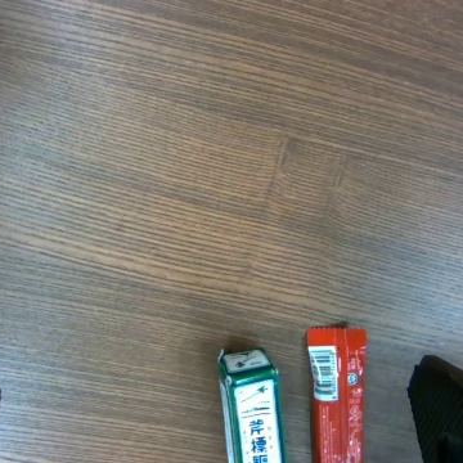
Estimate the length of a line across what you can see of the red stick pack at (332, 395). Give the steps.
Real span: about 3.0 cm
Edges: (314, 395), (363, 395)
Span in the image = 363 - 314 = 49 px
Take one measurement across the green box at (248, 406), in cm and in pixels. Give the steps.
Real span: about 3.1 cm
Edges: (223, 409), (279, 404)
Span in the image = sqrt((279 - 223)^2 + (409 - 404)^2) = 56 px
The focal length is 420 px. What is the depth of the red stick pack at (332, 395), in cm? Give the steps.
Distance from the camera = focal length * real span / span in the image = 420 * 3.0 / 49 = 25.7 cm
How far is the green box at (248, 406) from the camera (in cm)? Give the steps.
Distance from the camera = focal length * real span / span in the image = 420 * 3.1 / 56 = 23.2 cm
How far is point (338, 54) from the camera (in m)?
0.23
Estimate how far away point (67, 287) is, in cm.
23.3
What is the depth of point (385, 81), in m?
0.24
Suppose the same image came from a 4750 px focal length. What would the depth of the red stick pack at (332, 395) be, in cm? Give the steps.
Distance from the camera = focal length * real span / span in the image = 4750 * 3.0 / 49 = 290.8 cm
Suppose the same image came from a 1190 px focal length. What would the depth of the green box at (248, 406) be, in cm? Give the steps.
Distance from the camera = focal length * real span / span in the image = 1190 * 3.1 / 56 = 65.9 cm
